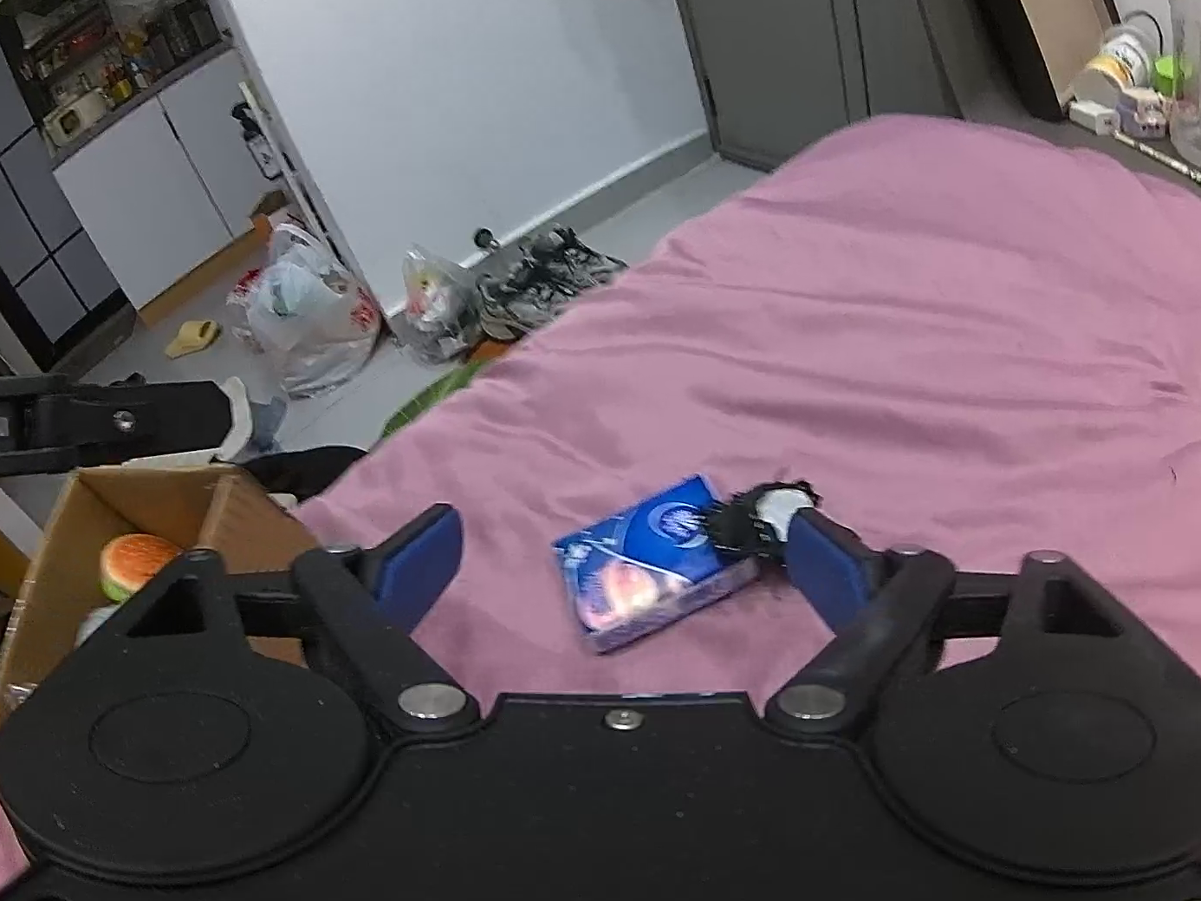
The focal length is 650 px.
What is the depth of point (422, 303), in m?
1.211
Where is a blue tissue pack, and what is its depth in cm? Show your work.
Pixel: (641, 568)
Opposite edges: (570, 602), (707, 537)
Size in pixels = √((707 − 570)² + (602 − 537)²) = 152 px
Physical size ≈ 6.0 cm
Distance = focal length × physical size / size in pixels = 650 × 6.0 / 152 = 25.7 cm
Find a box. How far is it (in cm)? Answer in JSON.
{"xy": [117, 505], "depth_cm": 29.1}
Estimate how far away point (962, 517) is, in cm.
23.4
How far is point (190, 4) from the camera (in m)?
1.789
